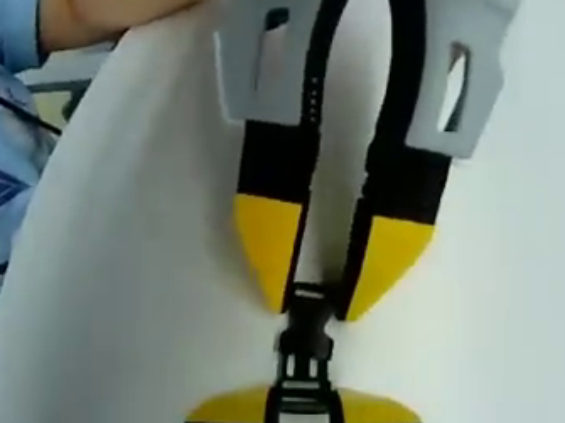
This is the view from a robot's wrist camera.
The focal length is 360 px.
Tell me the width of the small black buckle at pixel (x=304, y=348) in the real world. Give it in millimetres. 19
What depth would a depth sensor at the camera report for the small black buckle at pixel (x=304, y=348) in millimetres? 121
